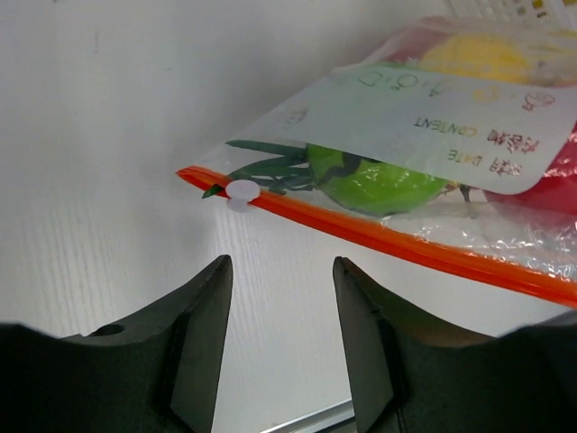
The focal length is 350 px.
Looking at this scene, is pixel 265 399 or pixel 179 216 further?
pixel 265 399

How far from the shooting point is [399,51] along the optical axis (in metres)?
0.203

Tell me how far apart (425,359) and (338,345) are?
28.2 cm

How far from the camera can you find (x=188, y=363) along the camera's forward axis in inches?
3.21

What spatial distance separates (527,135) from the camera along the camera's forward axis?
0.481 feet

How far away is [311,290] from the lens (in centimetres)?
30.6

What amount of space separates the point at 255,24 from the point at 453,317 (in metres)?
0.339

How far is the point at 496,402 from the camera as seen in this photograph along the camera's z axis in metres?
0.042

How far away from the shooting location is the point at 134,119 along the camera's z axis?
24.6 cm

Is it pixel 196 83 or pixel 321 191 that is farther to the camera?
pixel 196 83

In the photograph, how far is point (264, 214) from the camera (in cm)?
28.6

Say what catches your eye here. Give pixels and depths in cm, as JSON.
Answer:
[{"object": "white slider", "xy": [242, 190], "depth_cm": 16.9}, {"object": "white label", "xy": [433, 117], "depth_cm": 16.1}, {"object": "green round fruit", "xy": [374, 185], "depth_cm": 15.9}, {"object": "zipper", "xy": [388, 239], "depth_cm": 15.3}]

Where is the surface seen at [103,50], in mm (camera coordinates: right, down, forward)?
(-127, -115, 236)

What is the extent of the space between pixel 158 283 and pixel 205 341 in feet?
0.585

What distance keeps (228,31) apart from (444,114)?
0.604 ft

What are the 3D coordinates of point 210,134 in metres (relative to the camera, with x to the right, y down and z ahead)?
(-0.060, -0.064, 0.266)

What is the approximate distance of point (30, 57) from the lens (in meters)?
0.222

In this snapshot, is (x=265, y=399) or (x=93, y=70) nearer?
(x=93, y=70)
